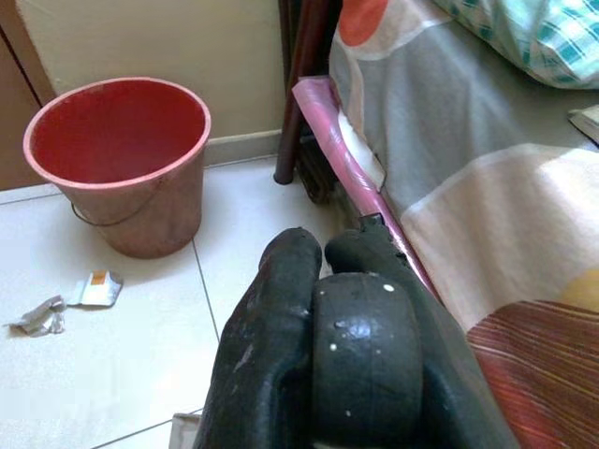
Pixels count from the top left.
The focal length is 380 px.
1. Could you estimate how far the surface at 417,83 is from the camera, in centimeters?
46.5 centimeters
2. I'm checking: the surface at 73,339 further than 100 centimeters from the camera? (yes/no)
no
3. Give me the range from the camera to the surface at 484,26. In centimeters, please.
39.3 centimeters
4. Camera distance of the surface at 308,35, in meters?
0.662 meters
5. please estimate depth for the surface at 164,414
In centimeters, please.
66.5 centimeters
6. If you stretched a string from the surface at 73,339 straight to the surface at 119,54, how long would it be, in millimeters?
535 millimeters
